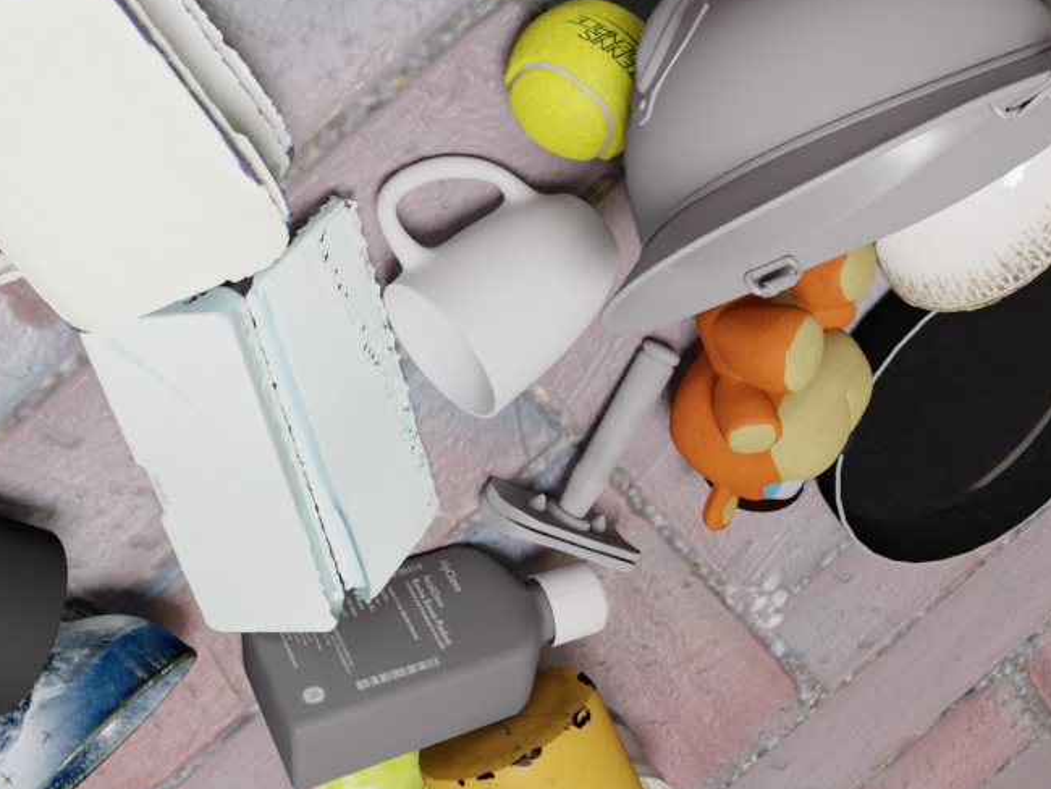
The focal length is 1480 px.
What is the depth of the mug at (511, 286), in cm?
64.3
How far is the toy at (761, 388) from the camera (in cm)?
71.9
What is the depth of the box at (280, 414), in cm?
65.2
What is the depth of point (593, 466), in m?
0.72
